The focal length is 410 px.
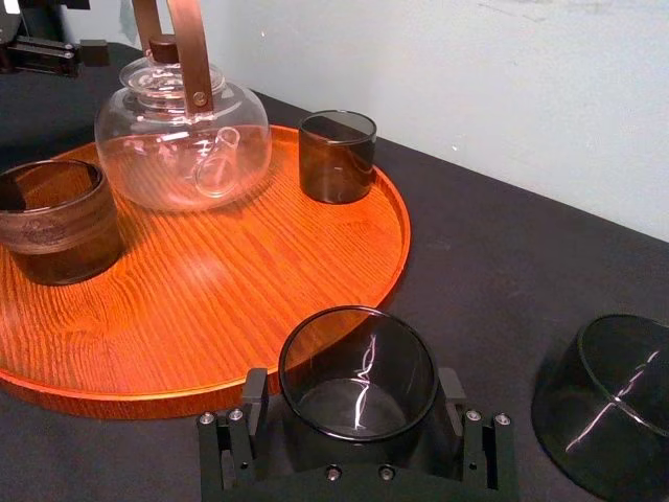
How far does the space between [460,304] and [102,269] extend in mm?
245

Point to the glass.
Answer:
(356,360)

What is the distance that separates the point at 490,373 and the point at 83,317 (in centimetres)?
24.7

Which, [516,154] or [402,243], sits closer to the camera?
[402,243]

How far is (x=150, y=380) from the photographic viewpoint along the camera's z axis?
220mm

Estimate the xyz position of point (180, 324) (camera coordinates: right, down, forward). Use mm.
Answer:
(-96, 41, 251)

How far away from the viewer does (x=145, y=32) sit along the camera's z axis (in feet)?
1.133

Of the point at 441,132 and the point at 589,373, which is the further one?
the point at 441,132

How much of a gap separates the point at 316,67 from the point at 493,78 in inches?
8.93

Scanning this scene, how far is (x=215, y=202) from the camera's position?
0.329 meters

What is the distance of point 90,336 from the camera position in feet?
0.788

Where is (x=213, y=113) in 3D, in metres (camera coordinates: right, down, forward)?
(-0.091, -0.107, 0.304)

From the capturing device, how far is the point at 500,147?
411 millimetres

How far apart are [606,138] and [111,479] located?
422 mm

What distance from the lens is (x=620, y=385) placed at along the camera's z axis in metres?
0.215

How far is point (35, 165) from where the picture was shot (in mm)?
277

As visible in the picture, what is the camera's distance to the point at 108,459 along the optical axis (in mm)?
190
